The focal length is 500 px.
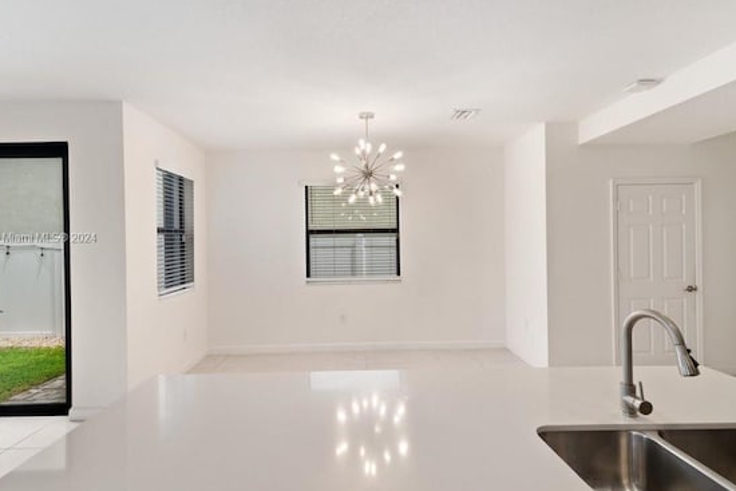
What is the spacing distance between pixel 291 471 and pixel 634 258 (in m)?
5.05

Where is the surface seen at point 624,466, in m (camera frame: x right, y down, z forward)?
(0.71, 0.61, 1.41)

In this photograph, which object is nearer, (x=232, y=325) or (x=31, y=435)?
(x=31, y=435)

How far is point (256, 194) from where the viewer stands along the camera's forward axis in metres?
6.40

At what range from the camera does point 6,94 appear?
3836 mm

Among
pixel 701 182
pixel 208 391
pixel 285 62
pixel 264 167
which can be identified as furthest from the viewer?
pixel 264 167

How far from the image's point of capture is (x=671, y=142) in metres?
5.09

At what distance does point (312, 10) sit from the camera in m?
2.51

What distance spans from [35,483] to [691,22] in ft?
11.6

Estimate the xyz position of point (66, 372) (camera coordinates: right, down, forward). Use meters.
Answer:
(-2.55, 1.07, 4.14)

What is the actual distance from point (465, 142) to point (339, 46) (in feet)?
11.3

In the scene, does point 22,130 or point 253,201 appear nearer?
point 22,130

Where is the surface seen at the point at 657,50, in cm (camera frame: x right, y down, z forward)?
(185, -125, 321)

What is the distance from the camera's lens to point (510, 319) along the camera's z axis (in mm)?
6374

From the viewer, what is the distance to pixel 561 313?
516 centimetres

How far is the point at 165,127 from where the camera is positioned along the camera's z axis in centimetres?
500

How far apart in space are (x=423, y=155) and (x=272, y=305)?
2765 mm

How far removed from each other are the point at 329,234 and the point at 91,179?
120 inches

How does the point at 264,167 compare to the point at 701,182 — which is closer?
the point at 701,182

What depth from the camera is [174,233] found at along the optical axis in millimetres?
5415

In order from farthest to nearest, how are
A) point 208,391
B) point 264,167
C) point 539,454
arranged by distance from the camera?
point 264,167, point 208,391, point 539,454

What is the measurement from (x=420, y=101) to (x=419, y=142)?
6.08ft

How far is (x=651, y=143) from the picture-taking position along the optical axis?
5.14m
